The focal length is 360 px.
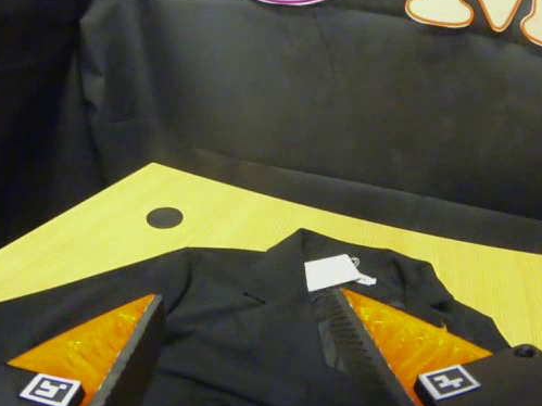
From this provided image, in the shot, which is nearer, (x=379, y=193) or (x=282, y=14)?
(x=282, y=14)

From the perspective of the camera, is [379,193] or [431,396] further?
[379,193]

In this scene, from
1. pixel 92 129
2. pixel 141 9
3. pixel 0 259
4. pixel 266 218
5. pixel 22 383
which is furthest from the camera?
pixel 92 129

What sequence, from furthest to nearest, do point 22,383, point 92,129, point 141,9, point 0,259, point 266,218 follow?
point 92,129
point 141,9
point 266,218
point 0,259
point 22,383

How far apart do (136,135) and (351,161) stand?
51.1 centimetres

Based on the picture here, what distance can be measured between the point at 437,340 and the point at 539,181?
0.647 meters

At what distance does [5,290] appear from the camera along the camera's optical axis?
0.327 m

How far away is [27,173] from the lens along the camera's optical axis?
666 mm

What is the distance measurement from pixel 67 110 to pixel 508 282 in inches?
36.73

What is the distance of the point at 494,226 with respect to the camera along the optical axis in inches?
24.45

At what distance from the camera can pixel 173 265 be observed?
404 millimetres

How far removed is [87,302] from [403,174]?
58.0 cm

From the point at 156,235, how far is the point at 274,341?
0.798 ft

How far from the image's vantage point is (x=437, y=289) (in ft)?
1.202

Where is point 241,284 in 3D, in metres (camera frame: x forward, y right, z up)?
(0.390, -0.031, -0.104)

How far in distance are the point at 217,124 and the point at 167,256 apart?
430 mm

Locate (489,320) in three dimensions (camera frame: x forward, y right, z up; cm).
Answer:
(32.7, 24.7, -15.5)

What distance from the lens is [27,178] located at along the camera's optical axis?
670 millimetres

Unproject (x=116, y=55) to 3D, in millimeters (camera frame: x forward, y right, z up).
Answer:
(689, -344, 374)

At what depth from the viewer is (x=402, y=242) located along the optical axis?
1.576 ft

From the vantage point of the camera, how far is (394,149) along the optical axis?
0.635m

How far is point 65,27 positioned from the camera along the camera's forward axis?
610 mm

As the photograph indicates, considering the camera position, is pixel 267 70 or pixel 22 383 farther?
pixel 267 70
